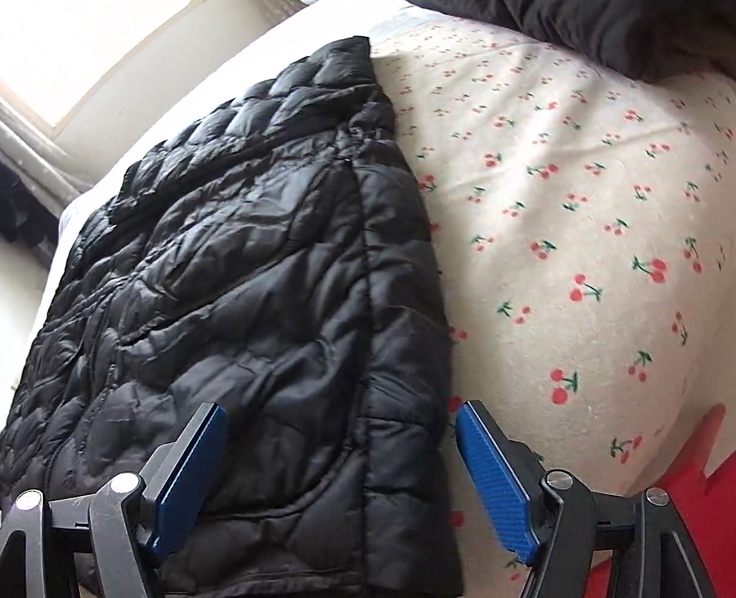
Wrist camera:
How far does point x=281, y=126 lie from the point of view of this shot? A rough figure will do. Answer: 332 millimeters.
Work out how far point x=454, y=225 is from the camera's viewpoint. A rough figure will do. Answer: 213 millimeters.
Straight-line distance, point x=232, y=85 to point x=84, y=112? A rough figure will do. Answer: 1953 millimeters.
